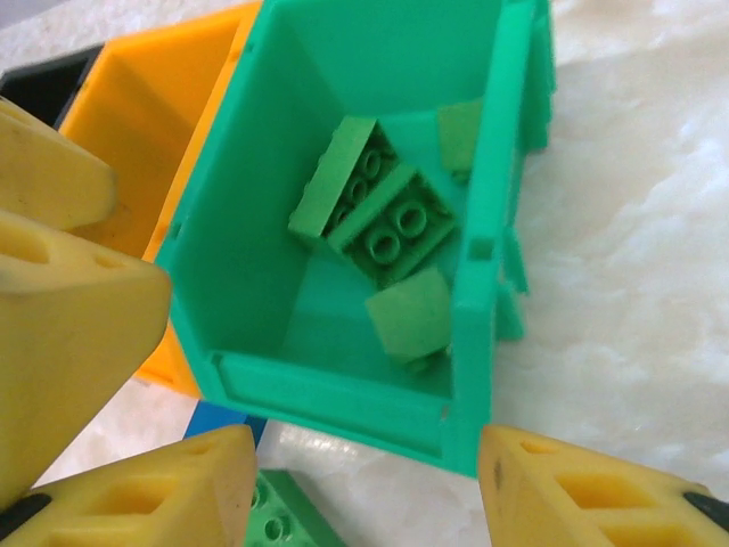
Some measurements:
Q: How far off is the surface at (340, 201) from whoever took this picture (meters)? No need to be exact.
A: 0.20 meters.
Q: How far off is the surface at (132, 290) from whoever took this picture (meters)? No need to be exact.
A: 0.07 meters.
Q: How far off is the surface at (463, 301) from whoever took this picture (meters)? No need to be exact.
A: 0.11 meters.
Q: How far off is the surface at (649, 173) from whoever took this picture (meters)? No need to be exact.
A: 0.18 meters.
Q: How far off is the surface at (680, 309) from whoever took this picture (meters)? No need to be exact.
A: 0.16 meters.
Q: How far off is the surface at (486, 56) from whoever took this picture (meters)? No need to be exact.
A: 0.19 meters.
